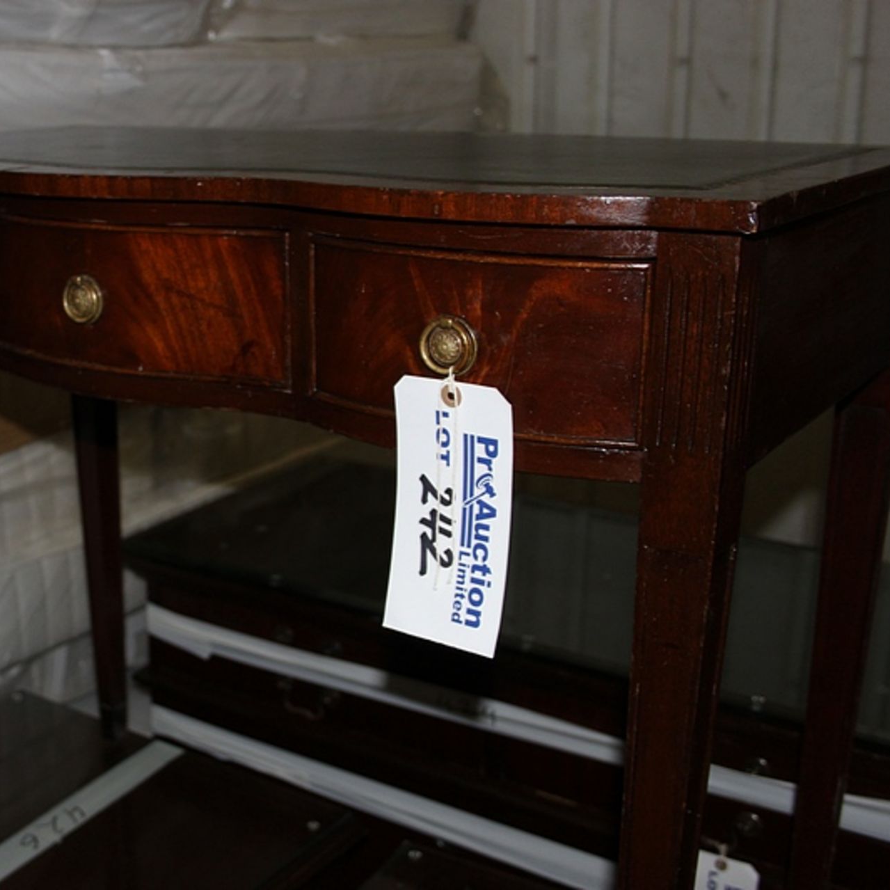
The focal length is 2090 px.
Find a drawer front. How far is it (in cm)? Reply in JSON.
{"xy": [511, 322], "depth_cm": 120.2}
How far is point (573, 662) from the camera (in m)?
1.71
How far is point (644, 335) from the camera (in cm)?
116.5
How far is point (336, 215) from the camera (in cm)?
126.3
